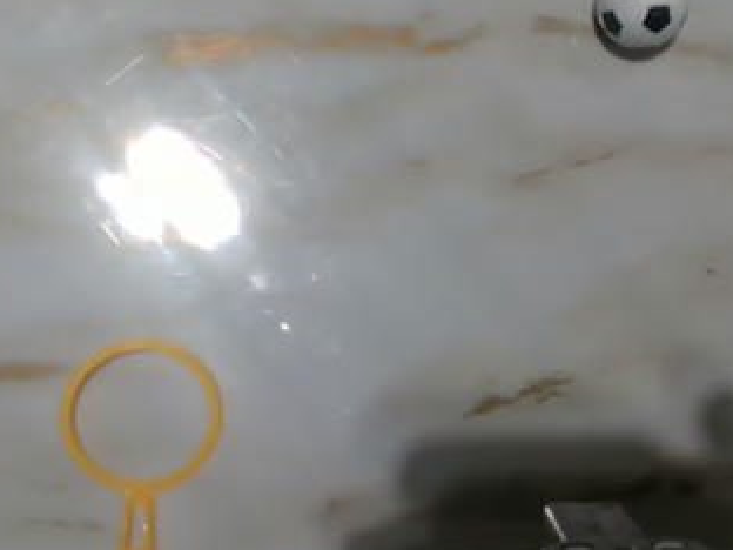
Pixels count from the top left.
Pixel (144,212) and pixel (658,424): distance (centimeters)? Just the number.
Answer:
22.3
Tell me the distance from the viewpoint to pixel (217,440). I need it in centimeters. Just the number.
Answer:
41.6
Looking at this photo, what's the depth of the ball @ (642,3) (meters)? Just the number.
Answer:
0.402
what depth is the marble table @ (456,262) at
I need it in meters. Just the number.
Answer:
0.424
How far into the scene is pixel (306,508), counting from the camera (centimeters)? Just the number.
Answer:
41.8
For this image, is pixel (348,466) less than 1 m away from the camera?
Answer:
yes
